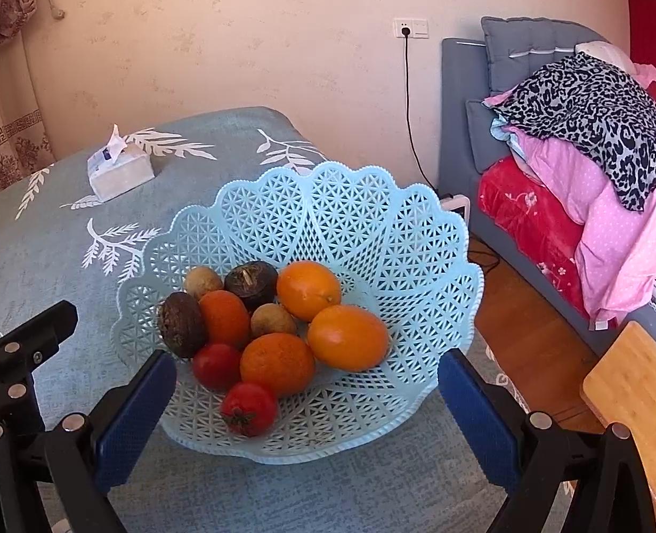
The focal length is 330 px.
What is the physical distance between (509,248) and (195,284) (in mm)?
1334

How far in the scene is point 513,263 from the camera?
4.037ft

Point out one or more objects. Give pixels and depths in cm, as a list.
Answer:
- lattice basket (393, 252): 22.2 cm

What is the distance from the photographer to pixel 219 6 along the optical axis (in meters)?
0.840

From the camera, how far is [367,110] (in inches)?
50.68

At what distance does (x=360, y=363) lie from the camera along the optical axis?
6.39 inches

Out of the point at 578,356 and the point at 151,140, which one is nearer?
the point at 151,140

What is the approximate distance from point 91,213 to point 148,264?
253mm

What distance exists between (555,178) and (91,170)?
1312 mm

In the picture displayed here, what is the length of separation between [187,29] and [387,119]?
0.916 metres

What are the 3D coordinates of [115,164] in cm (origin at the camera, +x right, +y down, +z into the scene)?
(-28.9, -14.0, 36.6)

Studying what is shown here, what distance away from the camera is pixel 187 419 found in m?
0.133

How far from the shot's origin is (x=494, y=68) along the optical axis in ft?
3.667

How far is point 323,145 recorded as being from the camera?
131.7 centimetres

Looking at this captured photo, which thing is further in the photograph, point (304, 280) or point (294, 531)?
point (304, 280)

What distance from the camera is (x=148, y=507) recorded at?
0.116 m

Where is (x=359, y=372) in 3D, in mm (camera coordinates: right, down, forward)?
(19, 60, 178)

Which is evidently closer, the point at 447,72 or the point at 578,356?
the point at 578,356
